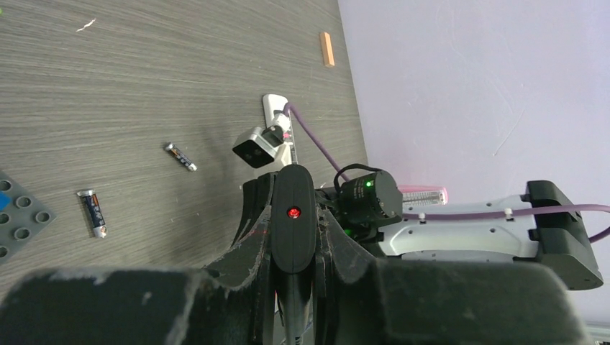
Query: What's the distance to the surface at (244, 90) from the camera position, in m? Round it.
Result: 0.46 m.
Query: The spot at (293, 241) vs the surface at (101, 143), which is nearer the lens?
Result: I'd say the spot at (293, 241).
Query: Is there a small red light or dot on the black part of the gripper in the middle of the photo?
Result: Yes, there is a small red light or dot on it.
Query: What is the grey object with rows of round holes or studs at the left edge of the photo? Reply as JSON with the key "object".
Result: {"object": "tray or block with round holes or studs"}
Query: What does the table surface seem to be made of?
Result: It seems to be made of wood or a wood-look laminate.
